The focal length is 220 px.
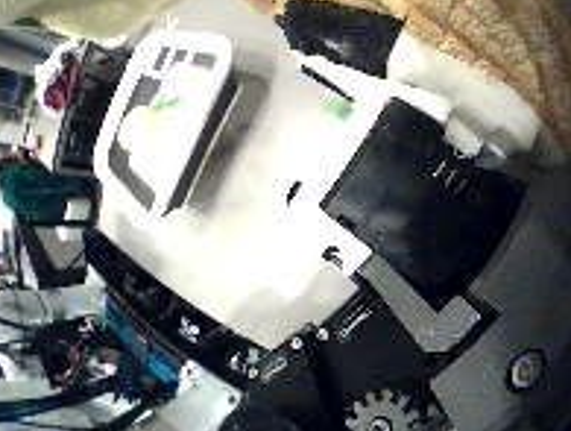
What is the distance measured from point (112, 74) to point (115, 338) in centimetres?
267.8

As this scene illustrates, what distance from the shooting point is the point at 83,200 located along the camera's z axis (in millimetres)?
1612

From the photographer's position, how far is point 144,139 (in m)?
0.377

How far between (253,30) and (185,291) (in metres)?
0.636

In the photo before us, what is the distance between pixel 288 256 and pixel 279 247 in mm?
22

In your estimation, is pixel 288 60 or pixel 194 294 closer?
pixel 288 60

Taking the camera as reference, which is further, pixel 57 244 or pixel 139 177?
pixel 57 244

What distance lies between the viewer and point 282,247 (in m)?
0.398

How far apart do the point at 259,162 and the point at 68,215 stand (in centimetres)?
225.6

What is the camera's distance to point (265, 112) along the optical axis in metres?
0.399

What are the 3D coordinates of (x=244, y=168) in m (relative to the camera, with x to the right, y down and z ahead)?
(-0.079, -0.091, 0.418)

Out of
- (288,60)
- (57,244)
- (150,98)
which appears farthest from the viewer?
(57,244)

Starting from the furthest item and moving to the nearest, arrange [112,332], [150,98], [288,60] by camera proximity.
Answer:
[112,332], [150,98], [288,60]

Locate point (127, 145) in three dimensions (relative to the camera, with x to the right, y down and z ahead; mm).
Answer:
(-335, -141, 376)

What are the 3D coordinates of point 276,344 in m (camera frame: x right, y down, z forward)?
(-0.009, 0.250, 0.406)

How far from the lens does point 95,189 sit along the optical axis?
1746mm

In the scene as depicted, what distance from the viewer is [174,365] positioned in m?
0.430

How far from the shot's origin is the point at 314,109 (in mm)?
366

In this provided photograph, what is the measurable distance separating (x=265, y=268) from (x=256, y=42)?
480 mm

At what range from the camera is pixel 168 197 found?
34.7 centimetres

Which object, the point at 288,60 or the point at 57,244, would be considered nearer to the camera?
the point at 288,60

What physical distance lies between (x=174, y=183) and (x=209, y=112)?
0.136m

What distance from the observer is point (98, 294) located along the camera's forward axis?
509 millimetres
